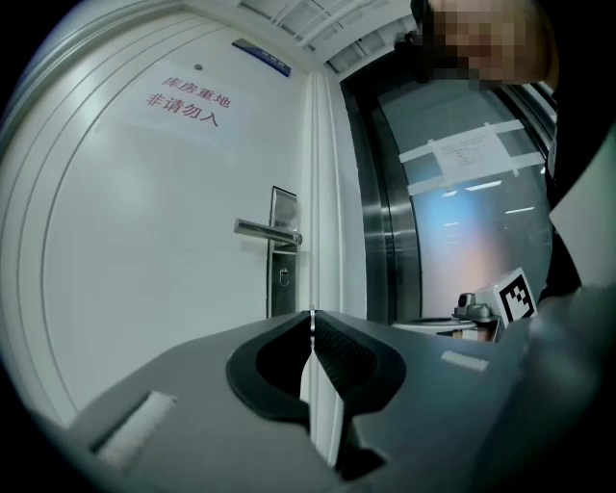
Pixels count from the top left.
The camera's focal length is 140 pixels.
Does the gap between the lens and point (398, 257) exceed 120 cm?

No.

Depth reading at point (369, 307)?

49.8 cm.

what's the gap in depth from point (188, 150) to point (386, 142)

46.5 cm.

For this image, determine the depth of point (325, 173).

41.6 cm.

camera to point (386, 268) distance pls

49.5 cm.

